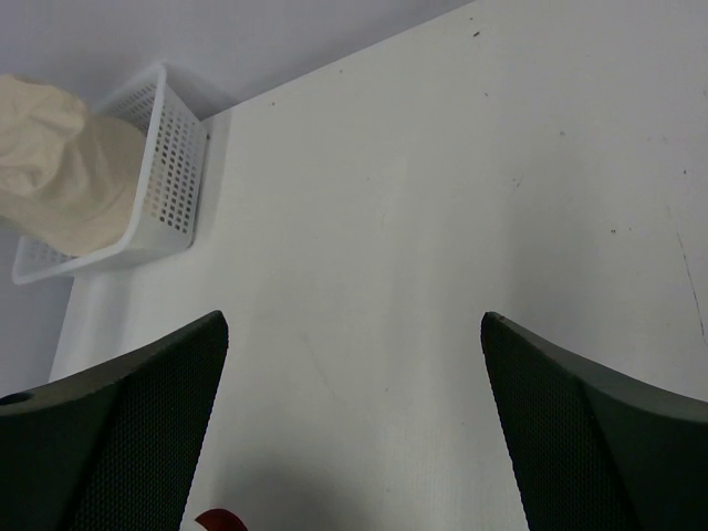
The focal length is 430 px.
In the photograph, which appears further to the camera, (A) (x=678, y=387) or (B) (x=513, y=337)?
(A) (x=678, y=387)

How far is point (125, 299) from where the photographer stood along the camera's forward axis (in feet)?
2.145

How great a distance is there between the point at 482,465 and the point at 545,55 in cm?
33.8

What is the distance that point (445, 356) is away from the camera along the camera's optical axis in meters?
0.348

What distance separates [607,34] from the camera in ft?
1.126

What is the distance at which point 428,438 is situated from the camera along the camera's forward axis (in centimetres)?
33.8

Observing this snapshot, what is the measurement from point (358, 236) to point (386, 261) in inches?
1.76

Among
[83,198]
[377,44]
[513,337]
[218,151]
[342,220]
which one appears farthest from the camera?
[218,151]

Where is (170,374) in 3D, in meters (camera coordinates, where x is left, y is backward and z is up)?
(0.046, -0.105, -0.026)

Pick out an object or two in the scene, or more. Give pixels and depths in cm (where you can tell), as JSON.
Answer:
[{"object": "cream-beige hat", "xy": [61, 166], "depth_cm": 52.5}, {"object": "white mesh basket", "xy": [166, 166]}, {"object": "red brim", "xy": [221, 519]}]

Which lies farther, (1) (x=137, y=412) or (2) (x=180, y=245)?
(2) (x=180, y=245)

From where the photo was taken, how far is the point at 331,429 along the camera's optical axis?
390 millimetres

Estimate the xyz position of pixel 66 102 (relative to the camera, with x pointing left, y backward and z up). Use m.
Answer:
(0.351, -0.514, 0.200)

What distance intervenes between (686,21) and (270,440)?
1.617ft

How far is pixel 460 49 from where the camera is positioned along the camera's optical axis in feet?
1.383

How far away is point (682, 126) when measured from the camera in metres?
0.297

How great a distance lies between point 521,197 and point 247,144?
14.99 inches

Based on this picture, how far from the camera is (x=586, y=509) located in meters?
0.082
